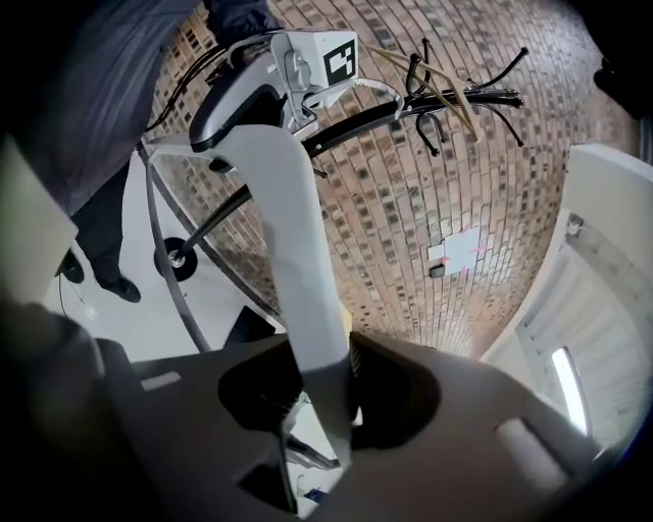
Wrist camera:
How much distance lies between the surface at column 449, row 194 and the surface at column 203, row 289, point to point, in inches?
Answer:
61.0in
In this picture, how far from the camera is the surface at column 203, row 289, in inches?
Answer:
35.3in
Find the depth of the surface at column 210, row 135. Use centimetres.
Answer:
6.8cm
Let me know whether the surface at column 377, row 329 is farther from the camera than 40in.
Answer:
yes
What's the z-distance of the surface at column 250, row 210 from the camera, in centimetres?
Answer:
75.0cm
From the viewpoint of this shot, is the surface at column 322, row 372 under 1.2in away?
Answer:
no
